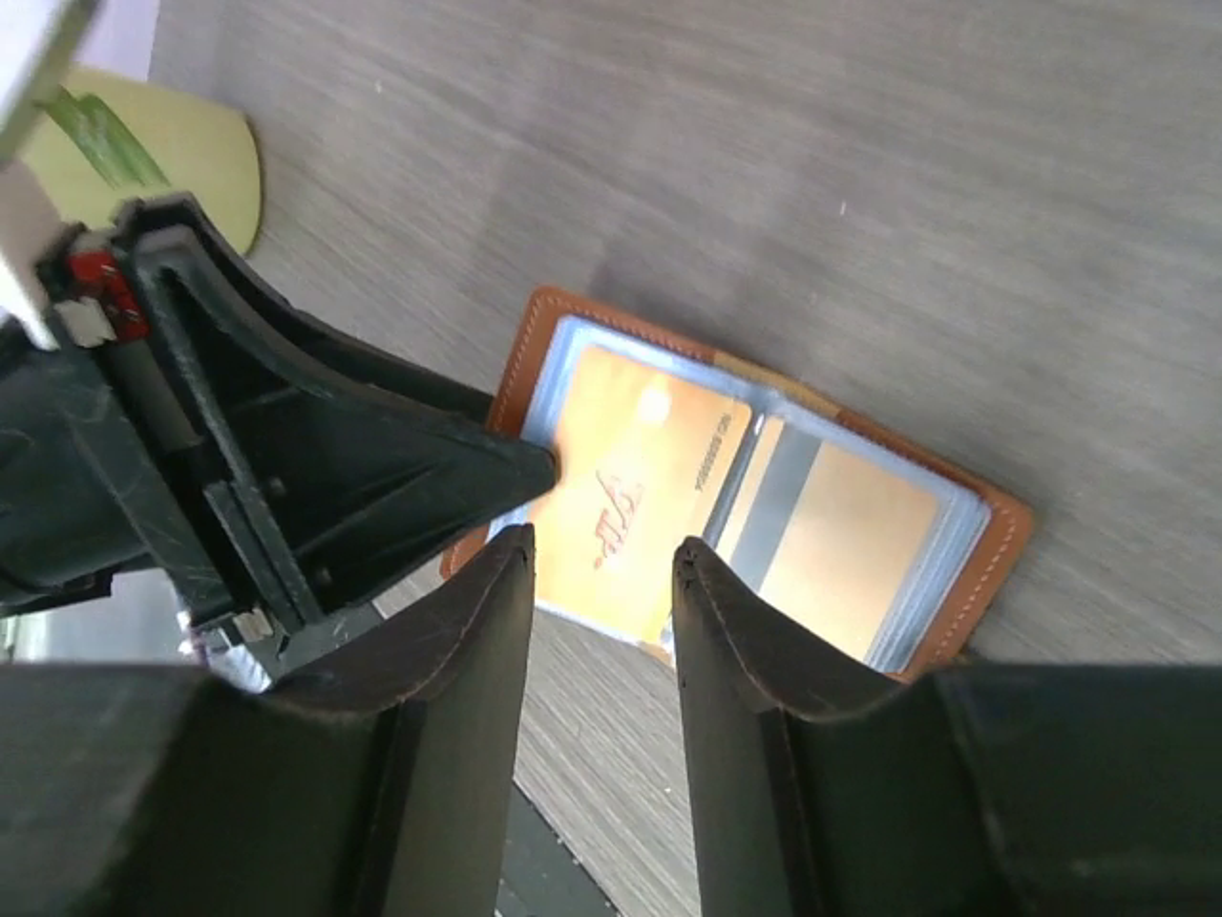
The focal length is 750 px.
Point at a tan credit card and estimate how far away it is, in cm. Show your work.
Pixel: (646, 440)
Endpoints: (562, 473), (702, 526)
Span in the image = √((702 - 562)² + (526 - 473)²) = 150 px
Real span ≈ 4.7 cm
Distance from the camera = focal length × real span / span in the image = 750 × 4.7 / 150 = 23.5 cm
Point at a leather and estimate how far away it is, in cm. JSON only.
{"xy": [999, 549], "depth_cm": 18.3}
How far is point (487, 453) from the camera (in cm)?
21.5
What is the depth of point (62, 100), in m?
0.337
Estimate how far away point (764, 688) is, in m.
0.072
